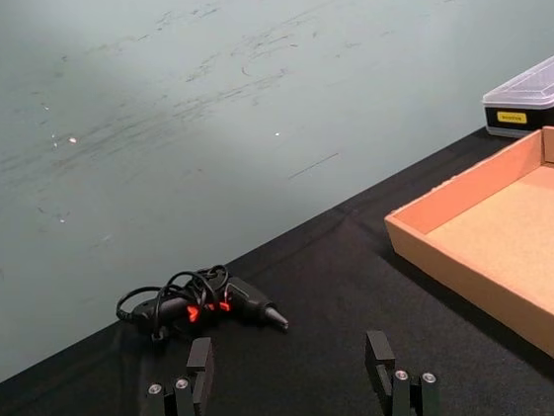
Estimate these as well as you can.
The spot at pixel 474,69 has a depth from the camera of 80 cm.
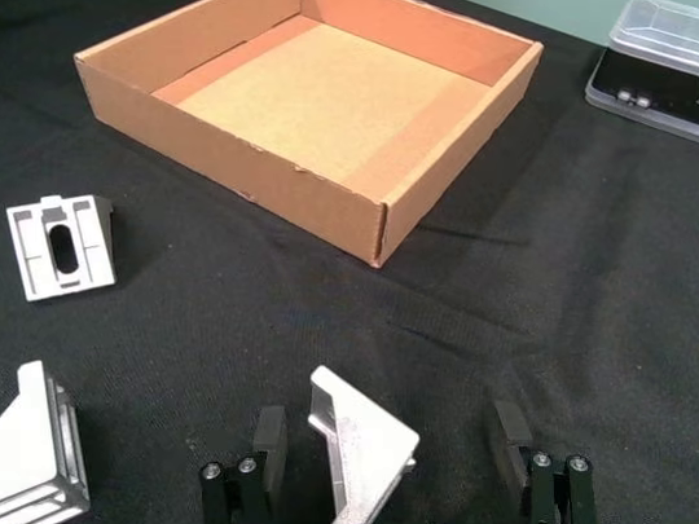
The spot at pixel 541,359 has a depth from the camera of 22 cm.
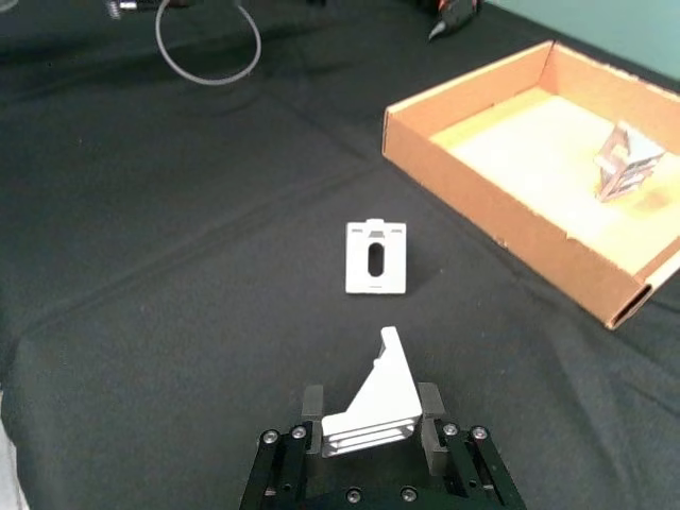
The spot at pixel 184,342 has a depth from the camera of 23 cm.
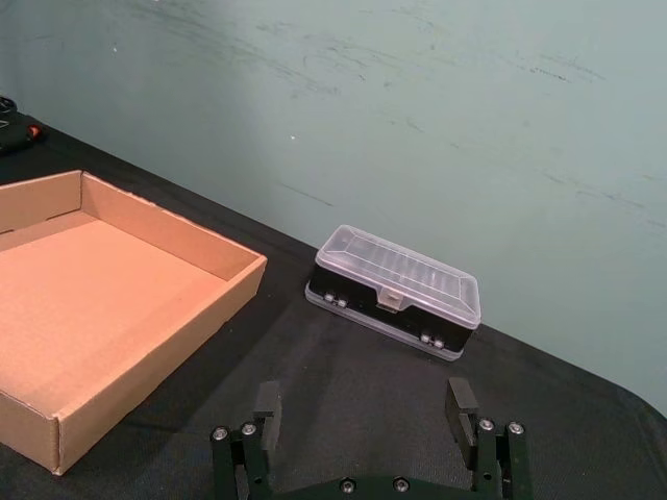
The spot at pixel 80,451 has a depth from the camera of 20 cm.
